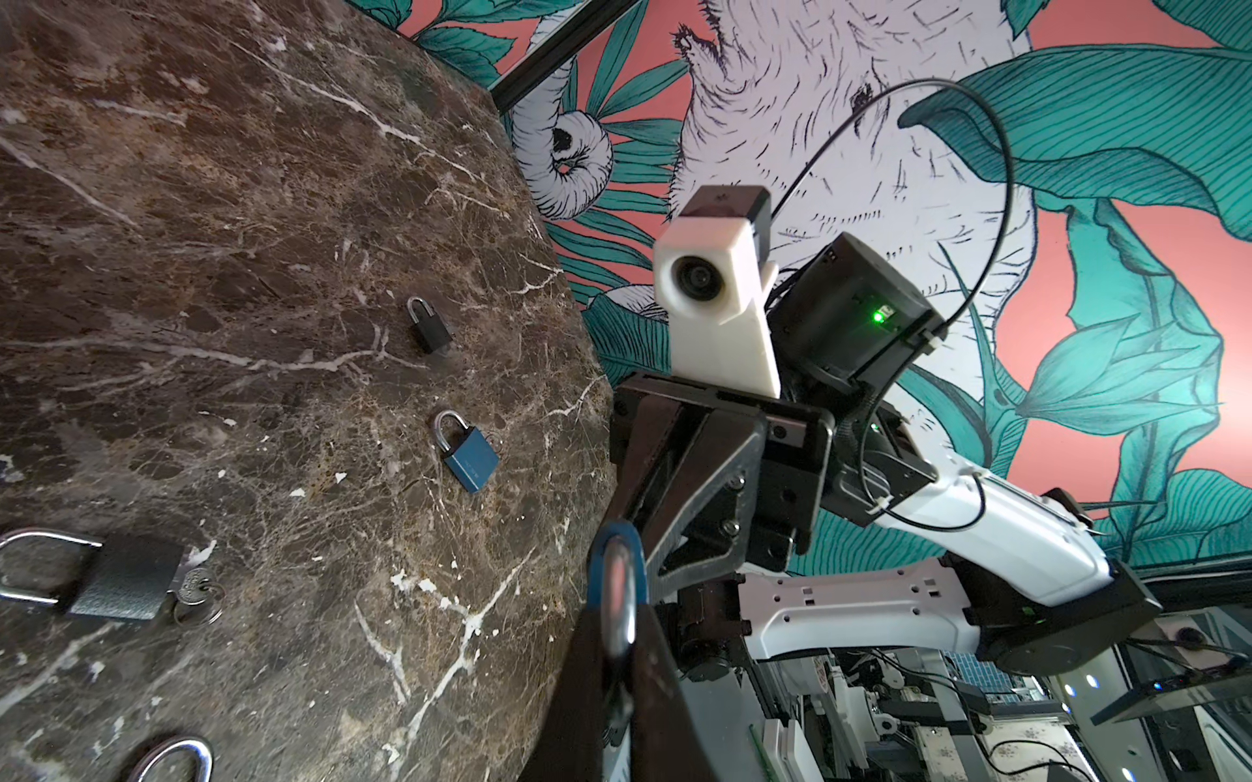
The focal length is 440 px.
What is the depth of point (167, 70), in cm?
29.7
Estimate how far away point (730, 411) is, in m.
0.183
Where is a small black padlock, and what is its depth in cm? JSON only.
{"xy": [432, 335], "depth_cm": 40.8}
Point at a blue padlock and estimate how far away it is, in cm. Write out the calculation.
Location: (471, 460)
Edges: (436, 414), (489, 479)
Size in the image = sqrt((489 - 436)**2 + (479 - 414)**2) = 84 px
True size ~ 7.2 cm
Depth = focal length * true size / size in the image = 440 * 7.2 / 84 = 37.7 cm
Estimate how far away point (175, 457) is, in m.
0.234
